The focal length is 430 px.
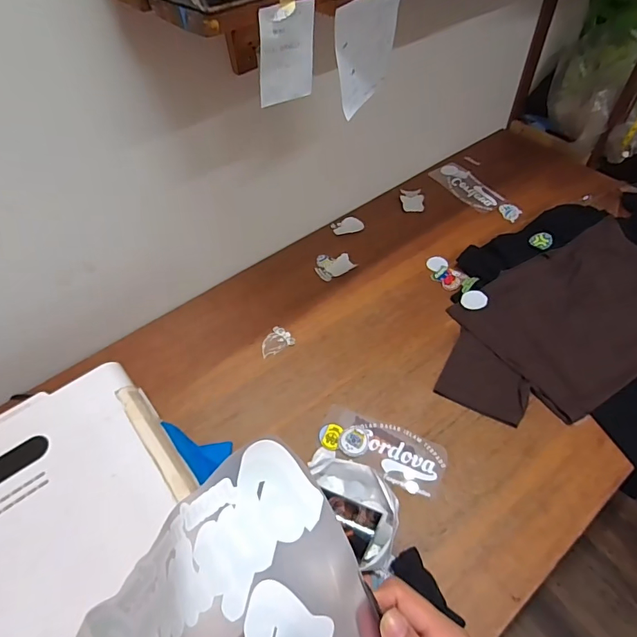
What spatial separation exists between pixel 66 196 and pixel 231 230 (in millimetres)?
366

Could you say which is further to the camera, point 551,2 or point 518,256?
point 551,2

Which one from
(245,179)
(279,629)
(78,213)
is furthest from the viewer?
(245,179)

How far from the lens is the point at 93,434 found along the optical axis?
2.215 ft

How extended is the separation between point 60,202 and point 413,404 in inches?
32.43

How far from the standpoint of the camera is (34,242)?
85.4cm

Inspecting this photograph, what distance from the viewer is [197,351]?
0.98 metres

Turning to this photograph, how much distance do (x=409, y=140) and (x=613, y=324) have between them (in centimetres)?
78.4

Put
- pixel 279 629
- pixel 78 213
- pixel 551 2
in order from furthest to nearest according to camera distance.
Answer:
1. pixel 551 2
2. pixel 78 213
3. pixel 279 629

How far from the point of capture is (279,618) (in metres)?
0.23

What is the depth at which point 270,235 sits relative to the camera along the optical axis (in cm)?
113.0

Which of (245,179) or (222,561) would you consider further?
(245,179)

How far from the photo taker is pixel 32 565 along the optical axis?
0.56m

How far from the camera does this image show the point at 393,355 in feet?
3.12

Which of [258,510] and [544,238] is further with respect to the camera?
[544,238]

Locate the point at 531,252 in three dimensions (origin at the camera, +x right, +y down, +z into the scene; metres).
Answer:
(0.543, -0.169, 1.096)

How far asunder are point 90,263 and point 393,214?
0.81 m

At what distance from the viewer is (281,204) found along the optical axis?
109.8cm

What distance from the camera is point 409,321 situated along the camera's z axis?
3.317ft

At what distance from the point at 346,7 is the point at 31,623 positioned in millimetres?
847

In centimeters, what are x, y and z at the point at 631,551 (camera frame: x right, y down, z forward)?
(101.3, 75.5, 138.9)

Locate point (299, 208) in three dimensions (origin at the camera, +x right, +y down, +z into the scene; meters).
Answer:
(-0.051, -0.288, 1.124)

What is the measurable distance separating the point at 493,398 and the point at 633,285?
0.46 m
